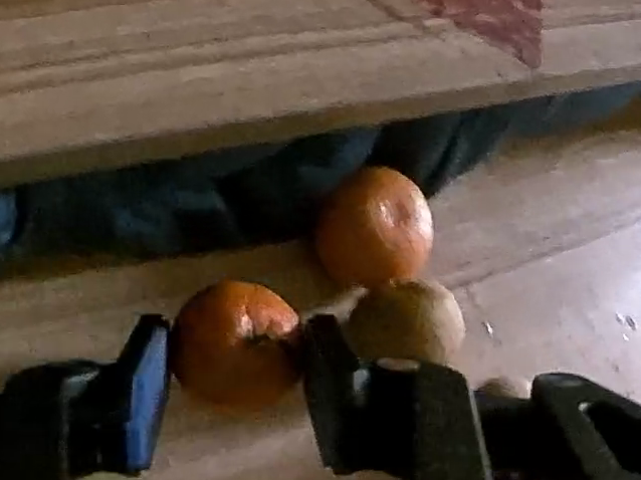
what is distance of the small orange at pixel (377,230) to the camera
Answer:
0.185 metres.
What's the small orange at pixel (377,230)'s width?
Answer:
0.031 metres.
